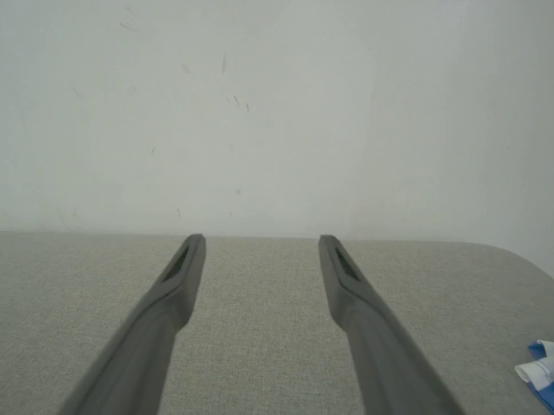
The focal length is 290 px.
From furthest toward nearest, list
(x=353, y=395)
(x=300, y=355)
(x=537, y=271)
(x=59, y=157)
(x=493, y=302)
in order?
1. (x=59, y=157)
2. (x=537, y=271)
3. (x=493, y=302)
4. (x=300, y=355)
5. (x=353, y=395)

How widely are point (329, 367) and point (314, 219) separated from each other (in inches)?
13.58

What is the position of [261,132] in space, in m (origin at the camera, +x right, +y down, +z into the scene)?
(-0.028, -0.130, 0.492)

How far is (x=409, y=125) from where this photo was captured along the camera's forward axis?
47.7 centimetres

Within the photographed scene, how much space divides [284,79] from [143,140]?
27.3 centimetres

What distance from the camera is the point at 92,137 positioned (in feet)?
1.667

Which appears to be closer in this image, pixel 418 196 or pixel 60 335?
pixel 60 335

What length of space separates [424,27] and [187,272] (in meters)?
0.496

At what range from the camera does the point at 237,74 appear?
45.3 cm

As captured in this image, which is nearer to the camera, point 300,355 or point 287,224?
point 300,355

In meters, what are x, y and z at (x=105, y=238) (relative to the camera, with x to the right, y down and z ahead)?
(-0.284, 0.051, 0.453)

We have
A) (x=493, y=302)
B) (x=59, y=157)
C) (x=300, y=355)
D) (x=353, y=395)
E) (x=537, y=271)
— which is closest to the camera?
(x=353, y=395)

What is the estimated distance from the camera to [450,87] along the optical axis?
0.448 meters

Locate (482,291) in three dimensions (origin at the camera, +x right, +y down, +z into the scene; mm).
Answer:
(244, 101, 344)

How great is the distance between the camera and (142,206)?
567 millimetres

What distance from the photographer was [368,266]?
38.4 centimetres

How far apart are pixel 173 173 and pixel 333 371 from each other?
0.434 meters

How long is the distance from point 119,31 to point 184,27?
0.108 metres

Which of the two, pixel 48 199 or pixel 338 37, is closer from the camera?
pixel 338 37

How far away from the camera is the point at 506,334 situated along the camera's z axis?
28.2cm

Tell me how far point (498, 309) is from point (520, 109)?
33.6 cm

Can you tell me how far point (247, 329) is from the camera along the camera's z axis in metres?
0.268

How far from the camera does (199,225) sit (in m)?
0.581
